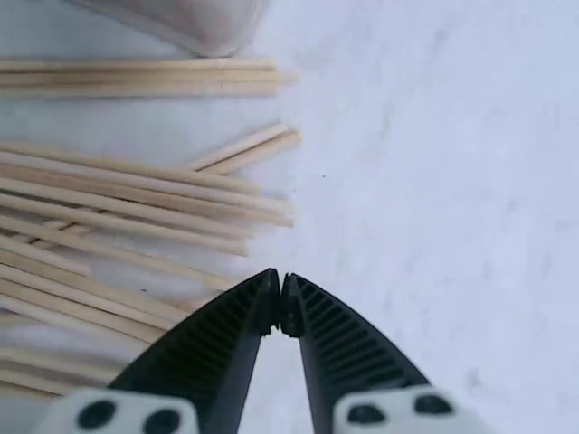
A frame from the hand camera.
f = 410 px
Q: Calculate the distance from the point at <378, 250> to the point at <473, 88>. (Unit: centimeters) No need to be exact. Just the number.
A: 9
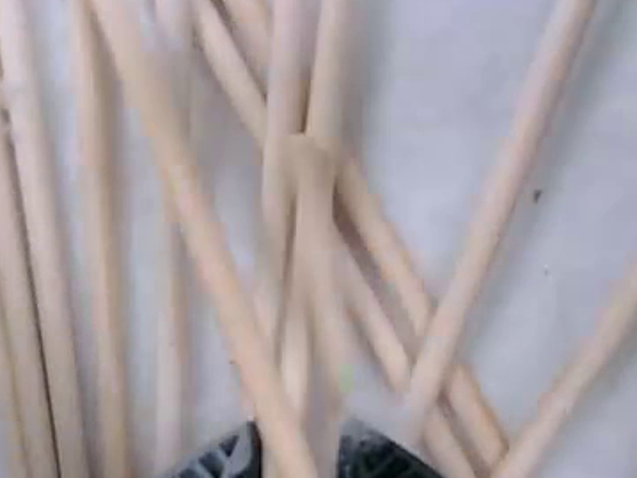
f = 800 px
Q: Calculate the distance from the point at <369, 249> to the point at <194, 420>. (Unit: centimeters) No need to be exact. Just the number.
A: 5
